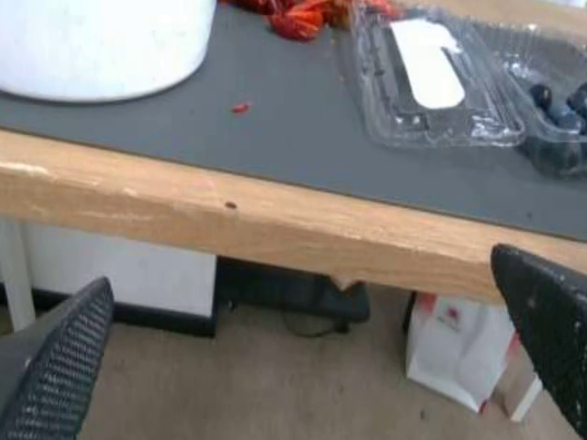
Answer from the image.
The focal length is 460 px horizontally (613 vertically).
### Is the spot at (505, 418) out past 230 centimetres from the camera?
no

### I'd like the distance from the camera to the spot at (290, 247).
23.9 centimetres

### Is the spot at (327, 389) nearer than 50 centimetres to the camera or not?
no

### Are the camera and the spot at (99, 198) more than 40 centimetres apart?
no

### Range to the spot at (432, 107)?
31.8 centimetres

